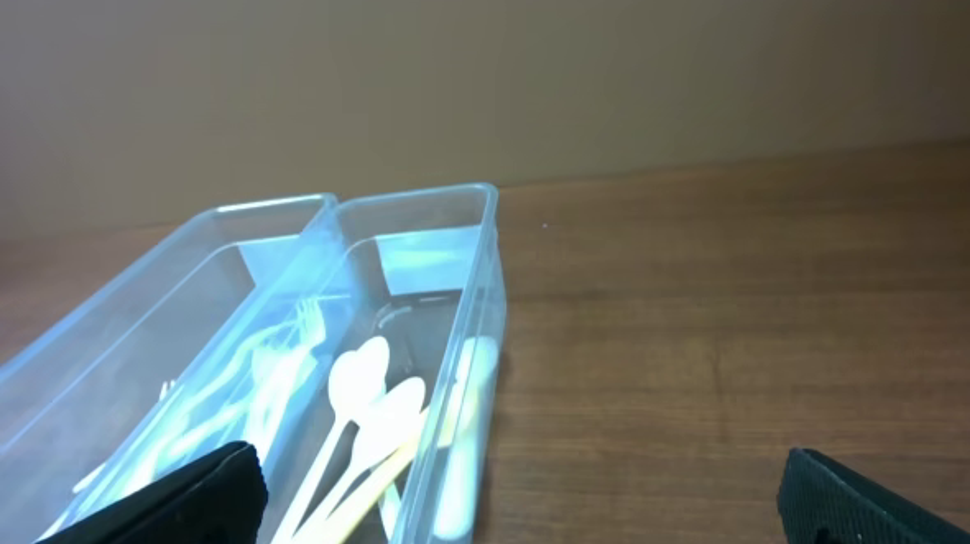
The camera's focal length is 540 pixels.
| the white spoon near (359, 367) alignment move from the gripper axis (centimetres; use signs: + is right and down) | -11.6, 14.4 |
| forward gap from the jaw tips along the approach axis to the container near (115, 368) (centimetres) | 23.4 |
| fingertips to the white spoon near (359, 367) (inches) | 12.0 |
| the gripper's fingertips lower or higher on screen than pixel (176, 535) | higher |
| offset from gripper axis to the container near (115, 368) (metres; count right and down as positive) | -0.284, 0.141 |
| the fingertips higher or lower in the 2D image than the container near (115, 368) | lower |
